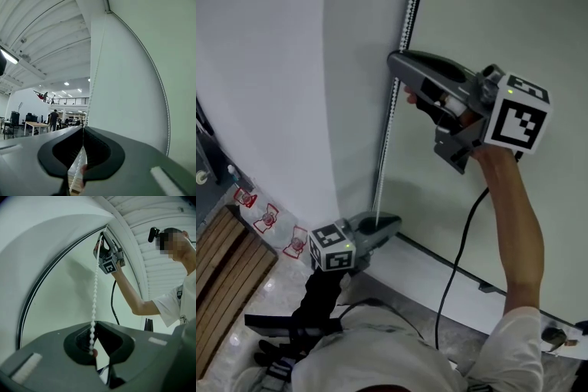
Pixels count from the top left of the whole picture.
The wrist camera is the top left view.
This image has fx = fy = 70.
If you measured straight from the surface at (x=55, y=50) to the surface at (x=86, y=42) with a ruler, what would you get? Approx. 65.4 cm.
Find the distance between the surface at (x=57, y=37) and the camera. Approx. 78.4 cm.
What is the distance between the surface at (x=27, y=58) and the surface at (x=81, y=37), measured point to point? Approx. 103.0 cm.
Please give distance of the surface at (x=59, y=36) from the surface at (x=57, y=37). Approx. 4.6 cm.
From the camera, how far is the surface at (x=59, y=36)? Approx. 78.1 cm.
Which is closer to the camera if you compare the surface at (x=55, y=50) and the surface at (x=27, y=58)? The surface at (x=27, y=58).
Please tell me the depth of the surface at (x=86, y=42) as seen from the camera. Approx. 97.7 cm.
What's the range from the camera to the surface at (x=81, y=37)? Approx. 88.3 cm.
